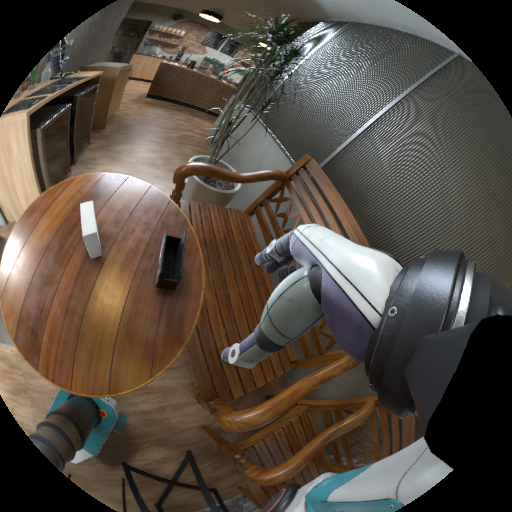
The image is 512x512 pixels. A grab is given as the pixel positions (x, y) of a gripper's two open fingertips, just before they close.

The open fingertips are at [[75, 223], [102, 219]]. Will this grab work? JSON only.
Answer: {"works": true}

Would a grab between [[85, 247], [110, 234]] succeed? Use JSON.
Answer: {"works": false, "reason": "off_balance"}

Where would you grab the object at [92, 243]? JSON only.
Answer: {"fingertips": [[79, 228], [99, 222]]}

